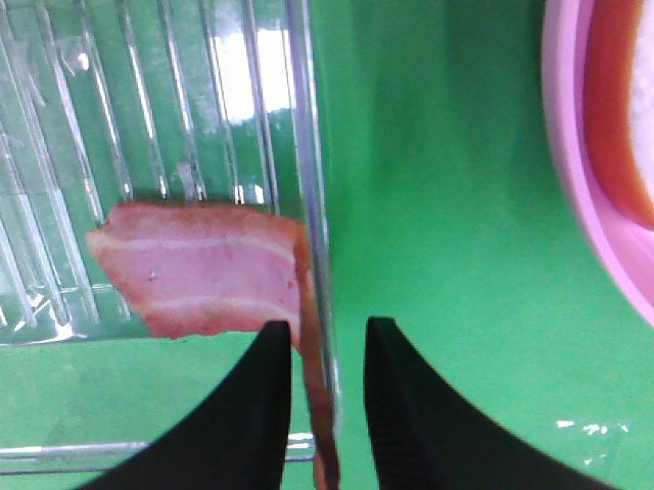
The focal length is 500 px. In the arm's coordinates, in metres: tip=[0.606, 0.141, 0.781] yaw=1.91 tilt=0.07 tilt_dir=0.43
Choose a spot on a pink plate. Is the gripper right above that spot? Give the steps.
Pink plate: pixel (623, 244)
Spot straight below the gripper: (322, 258)
Offset right in the image ≈ 0.084 m
Offset up in the image ≈ 0.016 m
Image right, in the arm's axes = (cos(yaw), sin(yaw)) = (cos(1.91), sin(1.91)) = (-0.333, 0.943)
Image up, in the arm's axes = (-sin(yaw), cos(yaw)) = (-0.943, -0.333)
Move = offset right · image right + offset up · image up = 0.084 · (-0.333, 0.943) + 0.016 · (-0.943, -0.333) = (-0.043, 0.074) m
New position = tip + move = (0.606, 0.141) + (-0.043, 0.074) = (0.563, 0.215) m
Distance to move = √((-0.043)² + 0.074²) = 0.086 m
Lined up (within 0.02 m)? 0.086 ≥ 0.02, so no
